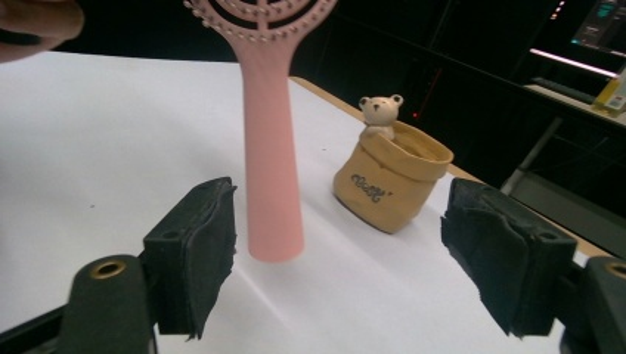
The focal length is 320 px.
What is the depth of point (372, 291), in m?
0.220
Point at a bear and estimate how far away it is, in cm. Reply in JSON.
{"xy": [380, 112], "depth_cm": 25.2}
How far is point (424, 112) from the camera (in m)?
1.907
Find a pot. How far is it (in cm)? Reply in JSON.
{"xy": [387, 183], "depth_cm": 26.0}
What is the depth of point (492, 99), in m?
1.585
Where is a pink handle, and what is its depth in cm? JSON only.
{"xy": [272, 161], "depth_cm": 15.9}
